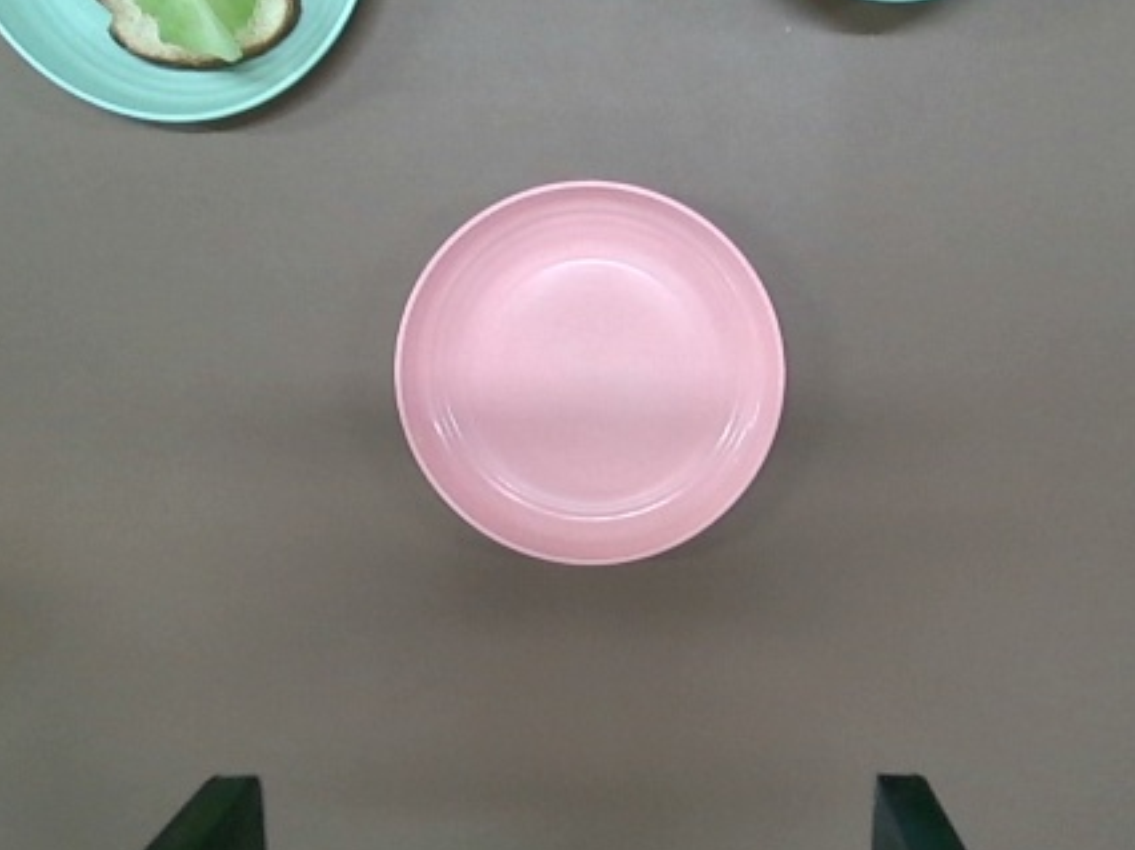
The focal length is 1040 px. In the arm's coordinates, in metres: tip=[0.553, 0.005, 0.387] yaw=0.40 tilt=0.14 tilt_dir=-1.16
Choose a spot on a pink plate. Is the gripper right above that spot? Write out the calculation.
Pink plate: pixel (592, 371)
Where the gripper would land: (615, 360)
Offset right in the image ~ -0.012 m
Offset up in the image ~ -0.006 m
Image right, in the arm's axes = (cos(yaw), sin(yaw)) = (cos(0.40), sin(0.40)) = (0.921, 0.389)
Image up, in the arm's axes = (-sin(yaw), cos(yaw)) = (-0.389, 0.921)
Move = offset right * image right + offset up * image up = -0.012 * (0.921, 0.389) + (-0.006) * (-0.389, 0.921) = (-0.009, -0.010) m
New position = tip + move = (0.553, 0.005) + (-0.009, -0.010) = (0.544, -0.005) m
Length of the move = sqrt((-0.009)**2 + (-0.010)**2) = 0.013 m
Lined up (within 0.02 m)? 0.013 < 0.02, so yes
